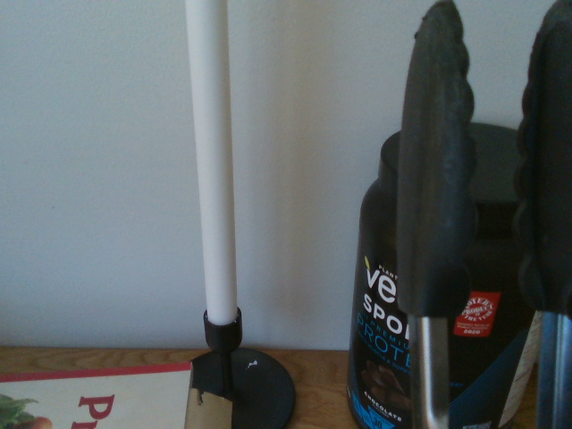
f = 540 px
Input: Depth estimate for the white candle located at column 211, row 161, please.
1) 68 centimeters 2) 316 centimeters 3) 31 centimeters 4) 146 centimeters
Output: 3) 31 centimeters
Input: Give the 3D distance separating the dark protein jar located at column 483, row 366 and point column 388, row 226.
1) 5 centimeters 2) 3 centimeters 3) 10 centimeters 4) 21 centimeters
Output: 3) 10 centimeters
Input: Between point column 96, row 347 and the white candle located at column 211, row 161, what's the distance?
1) 27 centimeters 2) 58 centimeters
Output: 1) 27 centimeters
Input: What's the z-distance of the dark protein jar located at column 483, row 366 from the camera?
1) 33 centimeters 2) 49 centimeters
Output: 1) 33 centimeters
Input: Point column 362, row 325 and point column 61, row 304: distance?
1) 26 centimeters 2) 14 centimeters 3) 7 centimeters 4) 51 centimeters
Output: 1) 26 centimeters
Input: Kindly provide the distance between point column 290, row 130 and point column 391, row 27.
1) 4 centimeters 2) 9 centimeters 3) 6 centimeters
Output: 2) 9 centimeters
Input: If I'm looking through this camera, how far away is point column 96, row 347?
1) 152 centimeters 2) 49 centimeters 3) 268 centimeters 4) 87 centimeters
Output: 2) 49 centimeters
Input: What's the z-distance of point column 388, row 226 from the camera?
1) 31 centimeters 2) 47 centimeters
Output: 1) 31 centimeters
